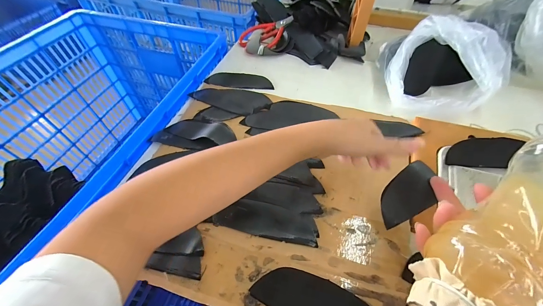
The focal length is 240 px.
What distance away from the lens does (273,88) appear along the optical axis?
1.601 ft

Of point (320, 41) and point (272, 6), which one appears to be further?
point (272, 6)

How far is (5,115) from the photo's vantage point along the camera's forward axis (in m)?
0.576

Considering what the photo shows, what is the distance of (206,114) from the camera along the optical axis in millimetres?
435

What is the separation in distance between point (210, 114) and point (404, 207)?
1.114 ft

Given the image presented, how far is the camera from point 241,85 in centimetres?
49.7

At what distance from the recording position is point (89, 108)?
0.753 m

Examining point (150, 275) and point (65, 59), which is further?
point (65, 59)

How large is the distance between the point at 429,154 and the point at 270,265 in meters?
0.286

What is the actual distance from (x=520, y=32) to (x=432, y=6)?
0.325m

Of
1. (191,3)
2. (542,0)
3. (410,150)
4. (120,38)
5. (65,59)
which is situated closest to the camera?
(410,150)

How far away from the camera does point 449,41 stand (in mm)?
386

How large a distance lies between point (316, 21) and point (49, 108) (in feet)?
2.474

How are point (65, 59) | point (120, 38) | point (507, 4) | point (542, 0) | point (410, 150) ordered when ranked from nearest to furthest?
point (410, 150)
point (542, 0)
point (507, 4)
point (65, 59)
point (120, 38)

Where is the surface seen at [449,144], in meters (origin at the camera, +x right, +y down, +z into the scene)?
(0.272, -0.013, 0.361)

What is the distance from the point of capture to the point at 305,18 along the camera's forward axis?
22.12 inches

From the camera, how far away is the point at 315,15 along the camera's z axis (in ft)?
1.835

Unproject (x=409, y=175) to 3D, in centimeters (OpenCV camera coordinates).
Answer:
(16.0, 2.6, 27.3)

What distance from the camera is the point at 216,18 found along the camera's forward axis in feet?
2.265

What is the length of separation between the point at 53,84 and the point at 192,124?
1.746ft

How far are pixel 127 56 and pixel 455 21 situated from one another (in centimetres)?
92.1

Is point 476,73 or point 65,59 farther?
point 65,59

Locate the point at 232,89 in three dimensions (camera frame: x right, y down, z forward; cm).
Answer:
(-7.9, -12.8, 47.5)
